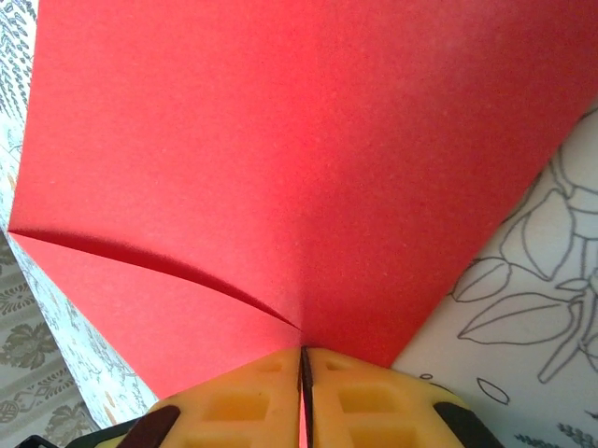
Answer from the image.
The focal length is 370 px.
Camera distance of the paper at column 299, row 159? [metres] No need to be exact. 0.07 metres
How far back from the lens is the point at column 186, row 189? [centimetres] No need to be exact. 9 centimetres
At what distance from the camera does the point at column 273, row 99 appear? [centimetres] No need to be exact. 6 centimetres
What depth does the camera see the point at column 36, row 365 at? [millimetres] 518 millimetres
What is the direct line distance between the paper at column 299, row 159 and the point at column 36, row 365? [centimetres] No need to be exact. 63 centimetres
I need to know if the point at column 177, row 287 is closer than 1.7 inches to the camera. No
